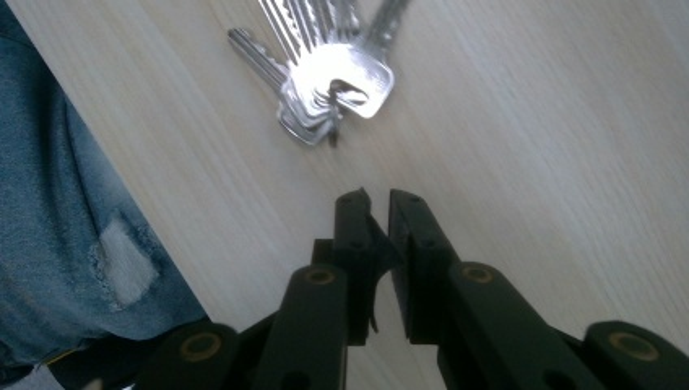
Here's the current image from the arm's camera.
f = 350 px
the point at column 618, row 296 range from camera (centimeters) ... 13
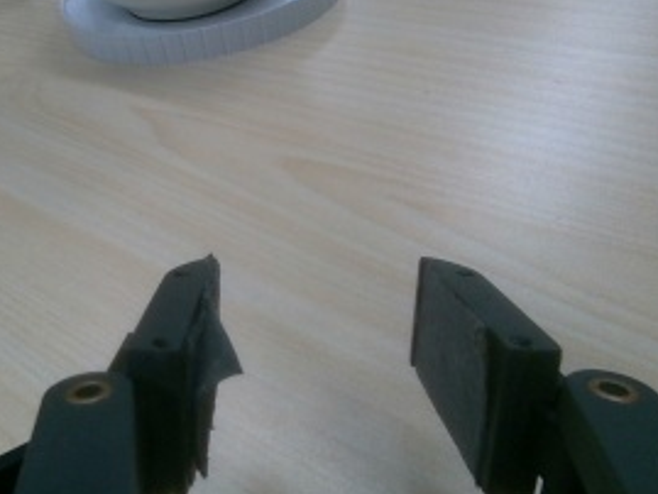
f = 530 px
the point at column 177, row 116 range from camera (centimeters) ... 23
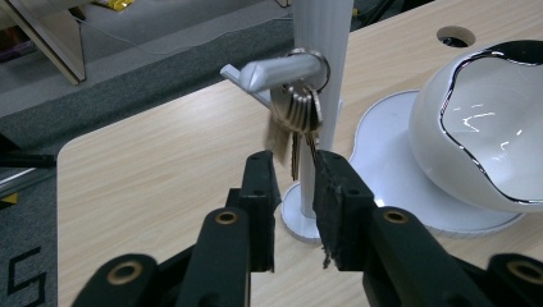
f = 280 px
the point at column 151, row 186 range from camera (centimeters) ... 31
